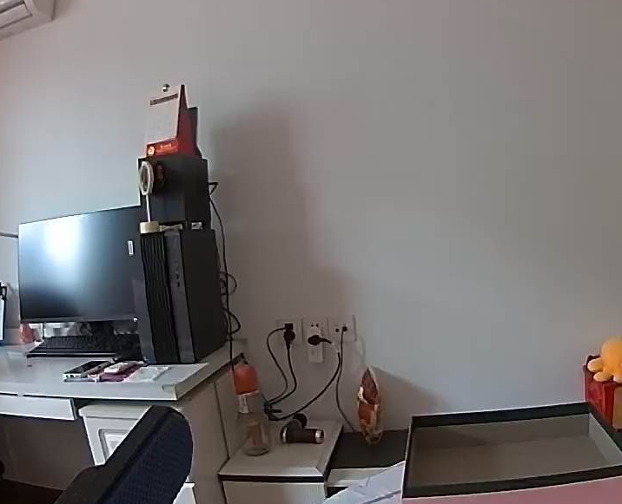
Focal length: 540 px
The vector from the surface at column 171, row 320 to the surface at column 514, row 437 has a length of 1.00 metres.
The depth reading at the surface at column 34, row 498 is 1.97 metres.
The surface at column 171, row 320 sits 1.45 metres from the camera.
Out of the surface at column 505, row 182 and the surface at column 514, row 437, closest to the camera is the surface at column 514, row 437.
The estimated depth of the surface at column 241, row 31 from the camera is 1.76 metres.
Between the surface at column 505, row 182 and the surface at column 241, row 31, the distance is 1.04 metres.
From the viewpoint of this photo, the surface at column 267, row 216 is 1.74 metres away.
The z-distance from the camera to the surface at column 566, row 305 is 1.56 metres.
